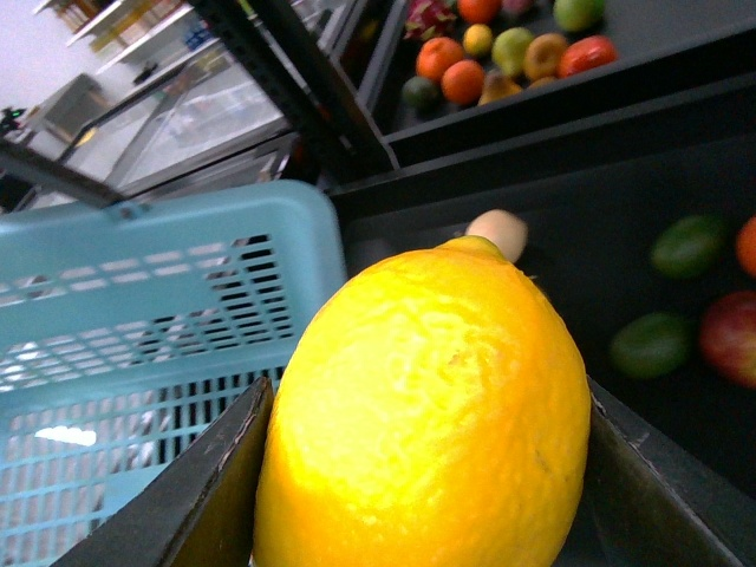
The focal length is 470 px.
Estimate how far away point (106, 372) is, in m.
0.404
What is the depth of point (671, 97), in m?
0.604
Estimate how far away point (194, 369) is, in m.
0.423
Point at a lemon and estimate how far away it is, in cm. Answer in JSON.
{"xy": [431, 412], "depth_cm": 6.8}
